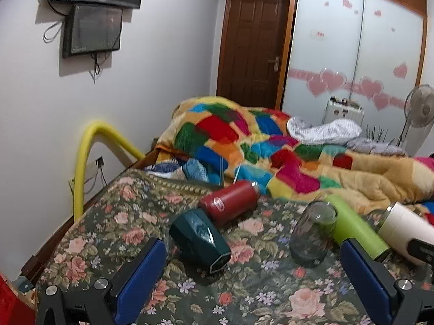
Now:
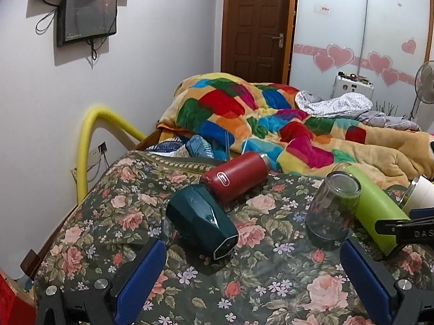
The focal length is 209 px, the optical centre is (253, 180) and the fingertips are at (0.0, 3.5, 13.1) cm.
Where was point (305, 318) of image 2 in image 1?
[287, 323]
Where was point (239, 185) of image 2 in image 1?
[233, 210]
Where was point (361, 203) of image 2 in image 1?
[338, 228]
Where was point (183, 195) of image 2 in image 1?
[184, 217]
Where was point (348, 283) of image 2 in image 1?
[326, 294]
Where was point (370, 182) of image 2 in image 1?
[348, 209]
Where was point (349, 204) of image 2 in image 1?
[327, 229]
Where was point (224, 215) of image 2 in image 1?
[219, 235]
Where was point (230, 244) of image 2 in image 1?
[224, 260]
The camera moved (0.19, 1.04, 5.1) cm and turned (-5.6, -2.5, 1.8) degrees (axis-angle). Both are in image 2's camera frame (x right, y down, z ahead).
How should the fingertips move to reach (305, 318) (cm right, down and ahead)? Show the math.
Same point in image 1: (287, 323)
Lens distortion: too large to triangulate
Depth ≈ 20.4 cm
Right of the camera ≈ 6.2 cm
Down from the camera ≈ 16.4 cm
From the fingertips = (right, down, depth) - fingertips = (6.2, 16.4, 20.4) - (0.0, 3.5, 13.1) = (6.2, 12.9, 7.3) cm
Between the fingers? no
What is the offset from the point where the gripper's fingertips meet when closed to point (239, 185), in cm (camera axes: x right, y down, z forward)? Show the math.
Same point in image 1: (233, 210)
Lens distortion: small
With the camera's turn undone = (233, 210) rotated by (5.6, 2.5, -1.8) degrees = (243, 190)
Shift in y = 190 - 185 = 5 px, too small to triangulate
Depth ≈ 33.2 cm
Right of the camera ≈ -2.1 cm
Down from the camera ≈ 0.7 cm
From the fingertips = (right, down, depth) - fingertips = (-2.1, 0.7, 33.2) - (0.0, 3.5, 13.1) = (-2.1, -2.8, 20.1) cm
Between the fingers? no
